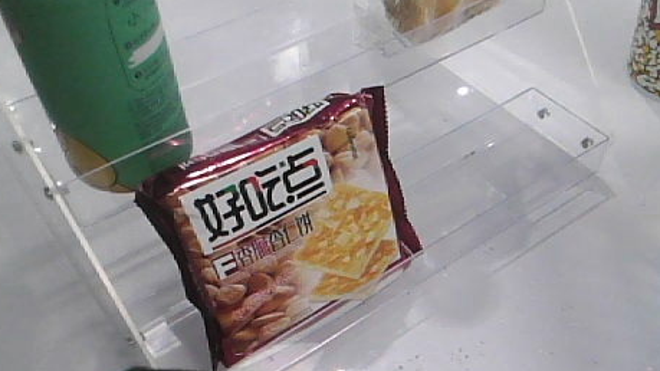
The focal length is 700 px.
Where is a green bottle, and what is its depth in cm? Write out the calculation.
Position in the image: (78, 7)
Opposite edges: (30, 78), (164, 40)
Size in pixels = sqrt((164 - 30)^2 + (78 - 40)^2) = 139 px
Real size ≈ 6.3 cm
Distance = focal length * real size / size in pixels = 700 * 6.3 / 139 = 31.7 cm
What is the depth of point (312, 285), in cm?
40.6
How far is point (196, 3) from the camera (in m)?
0.685
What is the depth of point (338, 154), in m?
0.383
